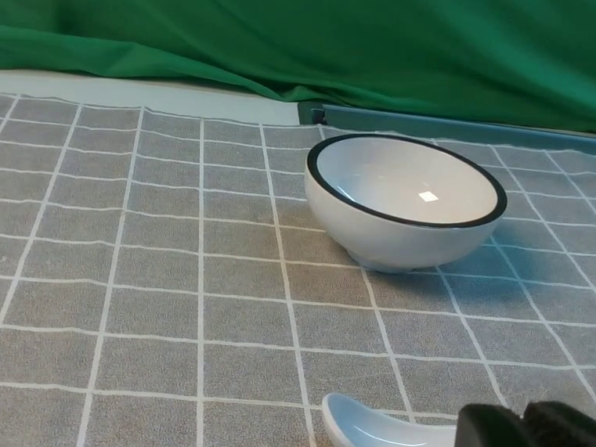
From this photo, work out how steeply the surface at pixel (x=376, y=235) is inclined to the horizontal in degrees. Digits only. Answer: 68
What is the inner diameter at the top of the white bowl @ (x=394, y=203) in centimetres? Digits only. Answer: 10.3
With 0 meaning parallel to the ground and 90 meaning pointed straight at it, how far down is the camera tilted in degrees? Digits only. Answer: 30
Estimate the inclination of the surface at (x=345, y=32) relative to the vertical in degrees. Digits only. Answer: 2
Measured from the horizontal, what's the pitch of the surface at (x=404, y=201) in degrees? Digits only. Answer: 44
